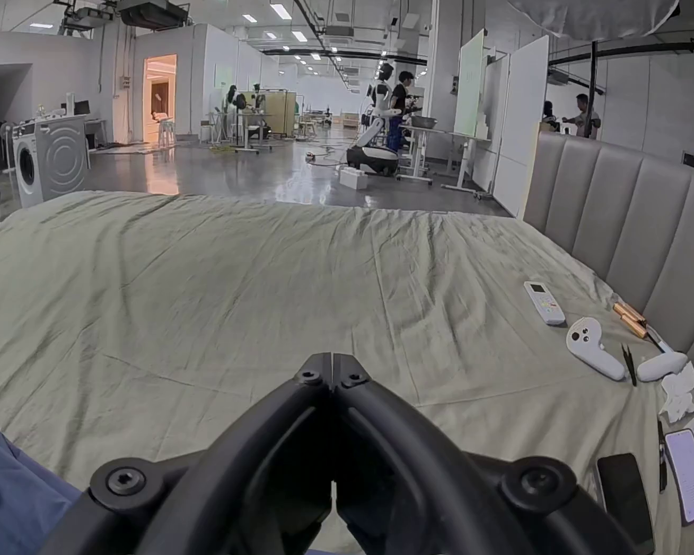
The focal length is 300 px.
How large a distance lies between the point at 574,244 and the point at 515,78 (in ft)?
9.245

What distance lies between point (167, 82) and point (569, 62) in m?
11.104

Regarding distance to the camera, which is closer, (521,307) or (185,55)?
(521,307)

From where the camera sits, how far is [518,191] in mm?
2492

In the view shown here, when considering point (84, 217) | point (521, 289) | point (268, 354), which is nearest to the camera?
point (268, 354)

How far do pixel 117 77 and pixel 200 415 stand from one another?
328.31 inches

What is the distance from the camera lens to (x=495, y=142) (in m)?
3.046

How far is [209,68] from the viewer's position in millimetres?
5344

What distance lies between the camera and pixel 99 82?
4447mm

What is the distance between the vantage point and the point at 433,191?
3459mm

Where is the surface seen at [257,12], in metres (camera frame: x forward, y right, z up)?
(5.236, -2.230, 6.516)

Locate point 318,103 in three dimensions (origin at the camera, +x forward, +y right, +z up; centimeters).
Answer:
(626.7, -66.3, 410.5)

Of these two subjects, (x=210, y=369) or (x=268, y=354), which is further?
(x=268, y=354)

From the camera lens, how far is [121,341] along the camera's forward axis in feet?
1.164

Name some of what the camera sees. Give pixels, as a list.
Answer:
- headboard (683, 230)

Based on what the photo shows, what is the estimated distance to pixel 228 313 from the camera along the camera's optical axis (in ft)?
1.504

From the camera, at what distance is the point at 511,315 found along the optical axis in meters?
0.509

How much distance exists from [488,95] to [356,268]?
3930 millimetres
